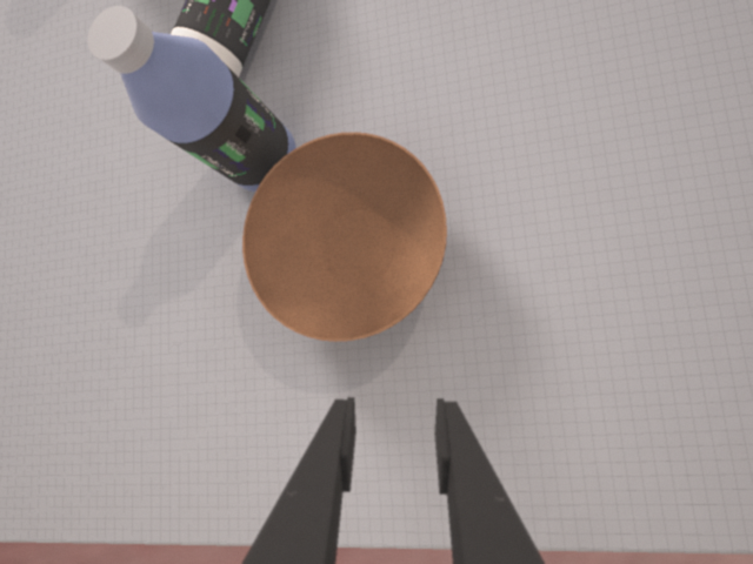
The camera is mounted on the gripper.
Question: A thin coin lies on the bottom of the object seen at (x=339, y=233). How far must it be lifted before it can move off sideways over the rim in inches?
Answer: 1.7 inches

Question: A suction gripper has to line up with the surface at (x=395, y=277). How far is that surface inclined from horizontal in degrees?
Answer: 29 degrees

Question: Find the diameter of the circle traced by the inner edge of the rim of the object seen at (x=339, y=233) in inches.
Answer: 5.6 inches

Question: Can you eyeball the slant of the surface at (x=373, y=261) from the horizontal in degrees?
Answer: 0 degrees

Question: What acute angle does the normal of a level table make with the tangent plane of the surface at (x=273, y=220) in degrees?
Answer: 40 degrees

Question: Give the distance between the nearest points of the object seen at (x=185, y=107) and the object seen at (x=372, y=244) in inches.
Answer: 0.6 inches

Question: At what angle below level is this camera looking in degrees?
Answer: 73 degrees

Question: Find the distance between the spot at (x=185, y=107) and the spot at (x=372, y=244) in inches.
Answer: 6.1 inches

